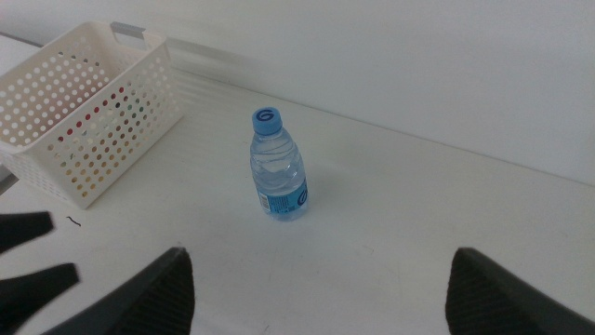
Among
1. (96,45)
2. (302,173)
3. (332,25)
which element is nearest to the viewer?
(302,173)

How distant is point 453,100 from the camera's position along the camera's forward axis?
1.894ft

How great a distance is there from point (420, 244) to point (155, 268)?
1.546ft

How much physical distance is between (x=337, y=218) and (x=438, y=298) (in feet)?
0.518

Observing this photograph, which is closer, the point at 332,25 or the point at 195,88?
the point at 332,25

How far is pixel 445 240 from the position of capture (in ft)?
1.730

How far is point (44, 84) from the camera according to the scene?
2.160ft

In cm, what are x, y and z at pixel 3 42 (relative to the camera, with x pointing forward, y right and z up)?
(93.2, -65.3, 27.7)

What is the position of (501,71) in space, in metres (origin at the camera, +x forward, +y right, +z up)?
(0.512, 0.247, 0.116)

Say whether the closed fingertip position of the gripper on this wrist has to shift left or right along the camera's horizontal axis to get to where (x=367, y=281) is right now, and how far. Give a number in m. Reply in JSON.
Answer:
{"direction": "right", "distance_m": 0.076}

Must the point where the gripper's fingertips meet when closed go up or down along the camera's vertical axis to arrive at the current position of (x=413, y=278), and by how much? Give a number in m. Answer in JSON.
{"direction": "down", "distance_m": 0.099}

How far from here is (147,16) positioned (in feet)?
2.591

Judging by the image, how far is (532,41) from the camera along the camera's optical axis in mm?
469

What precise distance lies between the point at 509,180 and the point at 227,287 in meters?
0.402

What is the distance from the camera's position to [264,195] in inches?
20.71

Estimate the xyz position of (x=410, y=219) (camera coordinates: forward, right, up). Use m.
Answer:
(0.554, 0.148, -0.068)

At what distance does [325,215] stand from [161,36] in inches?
14.15

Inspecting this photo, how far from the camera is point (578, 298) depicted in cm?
46.0

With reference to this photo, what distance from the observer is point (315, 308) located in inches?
18.88

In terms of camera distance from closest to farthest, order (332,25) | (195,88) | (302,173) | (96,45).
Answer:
(302,173) → (332,25) → (96,45) → (195,88)

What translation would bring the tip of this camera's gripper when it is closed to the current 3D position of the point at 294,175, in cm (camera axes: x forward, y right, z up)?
(38.5, -1.1, 2.2)

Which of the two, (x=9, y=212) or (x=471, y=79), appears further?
(x=9, y=212)

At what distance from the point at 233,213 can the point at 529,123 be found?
1.330 ft

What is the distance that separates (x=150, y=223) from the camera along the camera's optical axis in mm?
579

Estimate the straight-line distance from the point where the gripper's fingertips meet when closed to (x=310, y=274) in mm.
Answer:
402

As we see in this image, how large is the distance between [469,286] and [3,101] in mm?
705
